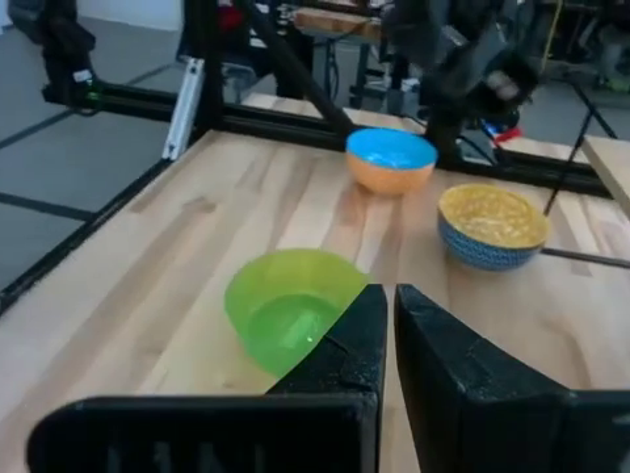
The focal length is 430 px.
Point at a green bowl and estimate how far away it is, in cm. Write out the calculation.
Position in the image: (290, 293)
Edges: (244, 347), (324, 252)
Span in the image = sqrt((324 - 244)^2 + (347 - 252)^2) = 124 px
True span ≈ 10.8 cm
Distance = focal length * true span / span in the image = 430 * 10.8 / 124 = 37.5 cm
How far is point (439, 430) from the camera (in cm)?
7.3
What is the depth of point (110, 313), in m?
0.359
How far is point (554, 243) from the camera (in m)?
0.526
